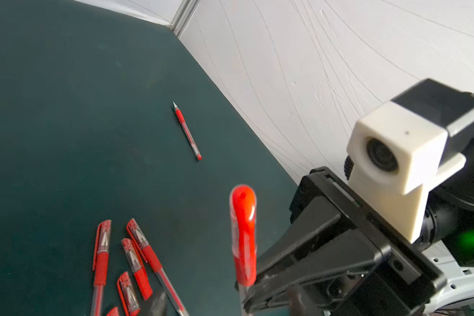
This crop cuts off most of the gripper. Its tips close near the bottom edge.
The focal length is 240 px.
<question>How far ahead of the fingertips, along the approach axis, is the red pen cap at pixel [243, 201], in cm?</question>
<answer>It's 1.3 cm.</answer>
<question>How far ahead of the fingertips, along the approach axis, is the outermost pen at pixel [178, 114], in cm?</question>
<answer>It's 40.7 cm.</answer>
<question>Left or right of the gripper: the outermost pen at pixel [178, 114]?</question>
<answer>Left for the outermost pen at pixel [178, 114].</answer>
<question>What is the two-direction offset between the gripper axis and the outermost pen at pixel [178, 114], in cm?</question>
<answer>It's 9.5 cm to the left and 4.4 cm down.</answer>
